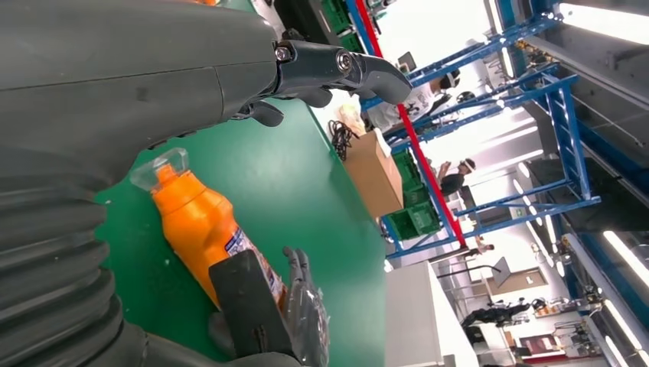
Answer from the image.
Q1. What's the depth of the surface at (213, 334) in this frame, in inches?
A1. 14.7 inches

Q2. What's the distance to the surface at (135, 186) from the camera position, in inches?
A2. 14.1 inches

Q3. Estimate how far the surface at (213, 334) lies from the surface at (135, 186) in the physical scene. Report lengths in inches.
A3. 7.4 inches

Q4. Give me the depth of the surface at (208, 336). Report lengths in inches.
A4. 14.8 inches

